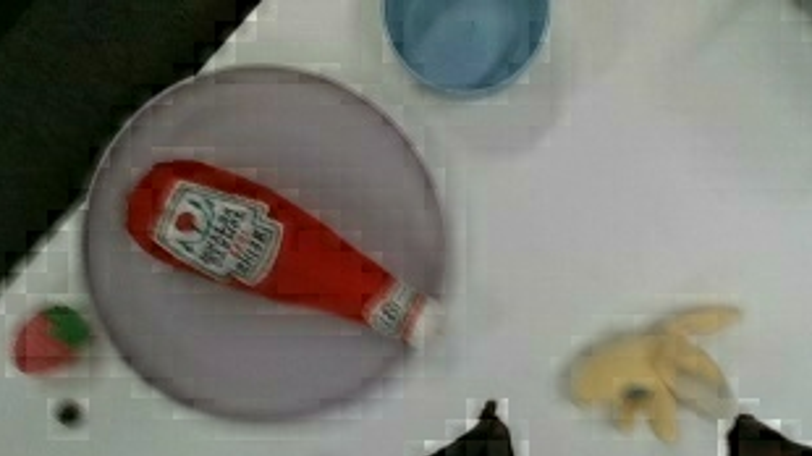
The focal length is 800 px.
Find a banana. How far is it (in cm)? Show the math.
Pixel: (650, 376)
Edge pixels: (642, 326), (677, 425)
Size in pixels = sqrt((677 - 642)^2 + (425 - 326)^2) = 105 px
True size ≈ 7.7 cm
Distance from the camera = focal length * true size / size in pixels = 800 * 7.7 / 105 = 58.7 cm
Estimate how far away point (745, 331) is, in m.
0.596
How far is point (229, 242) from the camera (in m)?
0.537
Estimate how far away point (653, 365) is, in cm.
59.2
